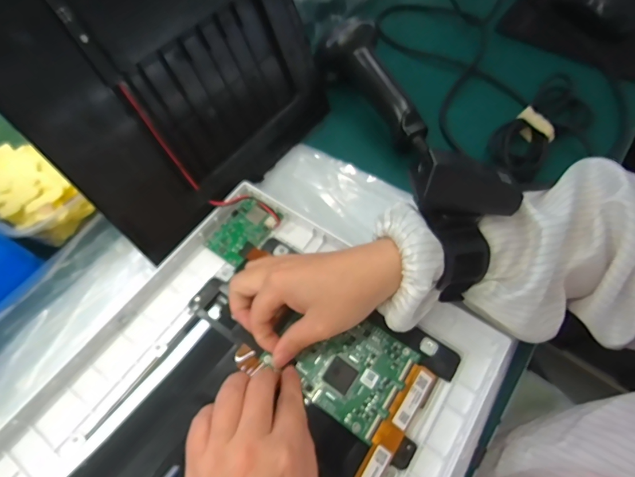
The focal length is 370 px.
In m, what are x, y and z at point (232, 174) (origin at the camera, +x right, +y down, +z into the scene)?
(-0.077, -0.058, 0.334)

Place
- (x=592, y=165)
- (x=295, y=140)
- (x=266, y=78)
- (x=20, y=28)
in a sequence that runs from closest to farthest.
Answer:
(x=20, y=28) < (x=592, y=165) < (x=266, y=78) < (x=295, y=140)

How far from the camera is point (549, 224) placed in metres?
0.232

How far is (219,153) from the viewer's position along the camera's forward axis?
0.323m

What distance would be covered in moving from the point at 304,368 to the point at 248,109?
227 millimetres

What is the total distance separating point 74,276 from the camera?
309 mm

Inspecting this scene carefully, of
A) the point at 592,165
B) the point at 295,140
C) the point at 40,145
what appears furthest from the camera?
the point at 295,140

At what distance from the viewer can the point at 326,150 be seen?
1.452 ft

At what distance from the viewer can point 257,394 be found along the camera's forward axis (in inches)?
8.53

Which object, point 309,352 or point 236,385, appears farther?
point 309,352

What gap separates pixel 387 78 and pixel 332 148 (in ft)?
0.327

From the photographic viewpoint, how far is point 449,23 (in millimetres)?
483

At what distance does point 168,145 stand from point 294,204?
0.395ft

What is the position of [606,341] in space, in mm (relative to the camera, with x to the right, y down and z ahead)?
(208, 74, 266)

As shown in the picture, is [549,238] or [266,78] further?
[266,78]

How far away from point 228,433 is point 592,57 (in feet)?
1.778

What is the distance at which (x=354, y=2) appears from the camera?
1.697 ft

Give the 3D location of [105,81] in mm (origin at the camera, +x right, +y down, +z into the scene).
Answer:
(-138, -102, 241)

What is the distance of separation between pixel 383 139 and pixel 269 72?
0.139 m

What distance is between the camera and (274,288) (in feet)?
0.791

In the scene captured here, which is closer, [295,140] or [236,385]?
[236,385]

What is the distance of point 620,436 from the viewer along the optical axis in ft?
0.656

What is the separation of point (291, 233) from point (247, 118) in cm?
11.2
